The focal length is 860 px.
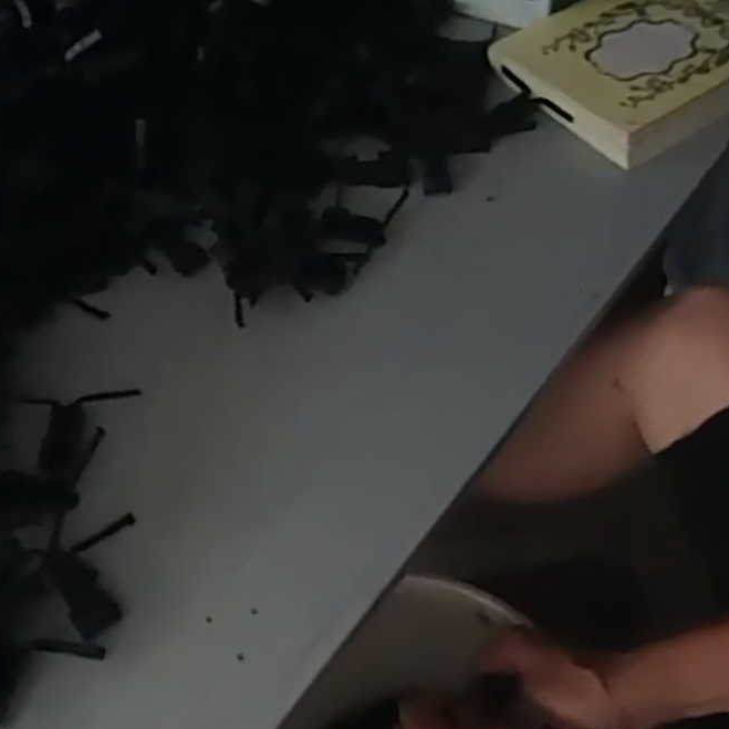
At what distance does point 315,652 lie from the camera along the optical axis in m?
0.448

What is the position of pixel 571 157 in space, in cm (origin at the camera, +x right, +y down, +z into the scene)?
(16.0, -16.0, 64.8)

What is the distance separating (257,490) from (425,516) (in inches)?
3.89

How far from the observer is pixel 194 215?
615 millimetres

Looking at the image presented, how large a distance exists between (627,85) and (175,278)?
1.222 feet

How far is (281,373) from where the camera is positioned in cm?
54.9

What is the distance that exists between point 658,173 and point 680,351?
5.58 inches

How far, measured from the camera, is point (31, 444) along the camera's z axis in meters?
0.522

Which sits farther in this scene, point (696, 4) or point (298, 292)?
point (696, 4)

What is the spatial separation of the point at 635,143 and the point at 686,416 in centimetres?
20.5

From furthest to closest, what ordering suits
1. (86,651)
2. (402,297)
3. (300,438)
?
(402,297), (300,438), (86,651)

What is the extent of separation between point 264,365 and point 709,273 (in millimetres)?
475

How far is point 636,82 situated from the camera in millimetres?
644

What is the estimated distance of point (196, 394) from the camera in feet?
1.764

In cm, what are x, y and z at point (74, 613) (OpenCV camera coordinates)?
(-14.8, 12.7, 46.1)

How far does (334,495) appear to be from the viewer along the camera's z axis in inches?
19.95

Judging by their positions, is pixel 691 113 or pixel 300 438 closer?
pixel 300 438

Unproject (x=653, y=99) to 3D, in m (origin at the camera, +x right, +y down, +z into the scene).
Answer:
(0.220, -0.203, 0.631)

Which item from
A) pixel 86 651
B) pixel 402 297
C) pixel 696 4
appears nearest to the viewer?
pixel 86 651

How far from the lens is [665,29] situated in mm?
692

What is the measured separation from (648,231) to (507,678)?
1.040 ft

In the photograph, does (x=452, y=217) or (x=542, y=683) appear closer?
(x=542, y=683)

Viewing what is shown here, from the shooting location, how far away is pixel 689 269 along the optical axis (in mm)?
794
